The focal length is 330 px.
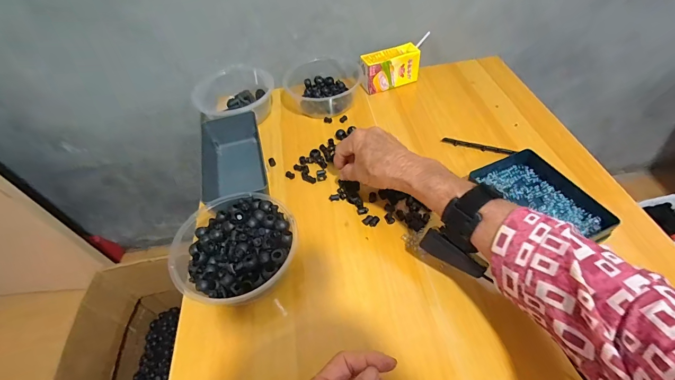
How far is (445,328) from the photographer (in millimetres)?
349

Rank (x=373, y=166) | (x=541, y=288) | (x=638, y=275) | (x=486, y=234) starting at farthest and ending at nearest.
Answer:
(x=373, y=166) > (x=486, y=234) > (x=541, y=288) > (x=638, y=275)

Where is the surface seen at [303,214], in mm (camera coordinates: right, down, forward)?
(-48, 34, 466)

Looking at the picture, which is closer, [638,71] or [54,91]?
[54,91]

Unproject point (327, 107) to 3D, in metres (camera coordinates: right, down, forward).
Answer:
(-0.018, -0.155, 0.612)

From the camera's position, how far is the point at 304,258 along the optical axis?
1.386ft

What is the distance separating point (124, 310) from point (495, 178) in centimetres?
82.5

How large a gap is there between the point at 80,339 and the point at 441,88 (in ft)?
2.794

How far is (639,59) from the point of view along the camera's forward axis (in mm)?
753

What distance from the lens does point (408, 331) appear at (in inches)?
13.85

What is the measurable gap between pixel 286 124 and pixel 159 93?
283 millimetres

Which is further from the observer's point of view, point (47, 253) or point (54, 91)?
point (47, 253)

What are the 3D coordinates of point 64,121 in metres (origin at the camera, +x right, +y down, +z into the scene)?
(-0.565, -0.142, 0.676)

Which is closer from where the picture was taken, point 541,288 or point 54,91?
point 541,288

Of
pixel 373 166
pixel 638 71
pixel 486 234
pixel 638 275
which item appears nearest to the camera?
pixel 638 275

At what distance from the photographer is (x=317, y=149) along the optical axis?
1.771 ft

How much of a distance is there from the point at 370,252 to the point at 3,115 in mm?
792

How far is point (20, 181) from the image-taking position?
2.619 feet

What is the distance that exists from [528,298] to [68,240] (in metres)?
0.965

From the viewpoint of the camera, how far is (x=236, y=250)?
37.2 centimetres

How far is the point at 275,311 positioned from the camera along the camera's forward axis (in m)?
0.379

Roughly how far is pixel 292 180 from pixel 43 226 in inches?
25.83

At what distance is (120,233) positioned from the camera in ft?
3.344
